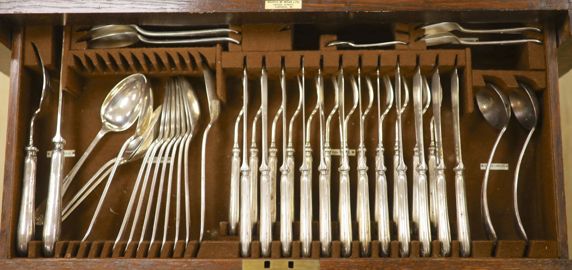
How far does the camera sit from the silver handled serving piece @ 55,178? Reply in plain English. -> Maybe 78.7 cm.
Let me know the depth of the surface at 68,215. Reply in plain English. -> Looks like 82.8 cm.
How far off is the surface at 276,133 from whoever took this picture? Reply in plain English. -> Around 84.6 cm.
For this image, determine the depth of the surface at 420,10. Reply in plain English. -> Depth: 75.6 cm.
